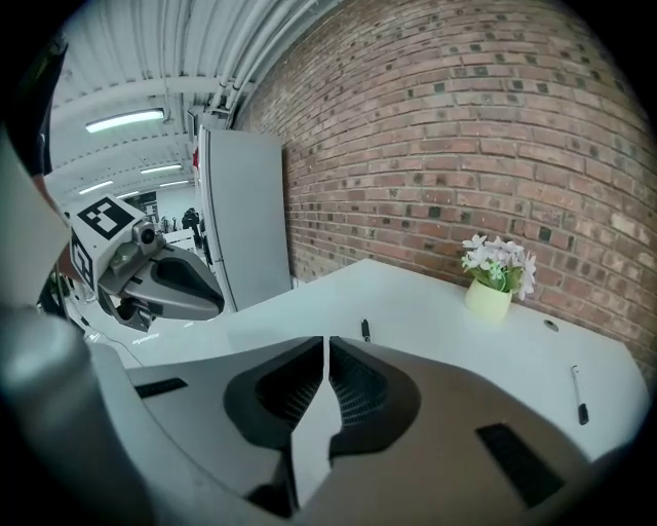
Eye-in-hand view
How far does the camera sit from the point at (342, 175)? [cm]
Roughly 74.1 cm.
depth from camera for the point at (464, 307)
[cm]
Close to 34.1 cm.
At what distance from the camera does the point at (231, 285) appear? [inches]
Looks like 39.5 in.
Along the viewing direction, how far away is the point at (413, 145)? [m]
0.458 m or so.
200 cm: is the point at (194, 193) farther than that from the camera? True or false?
true
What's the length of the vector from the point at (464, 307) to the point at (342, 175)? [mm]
It comes to 764 mm.
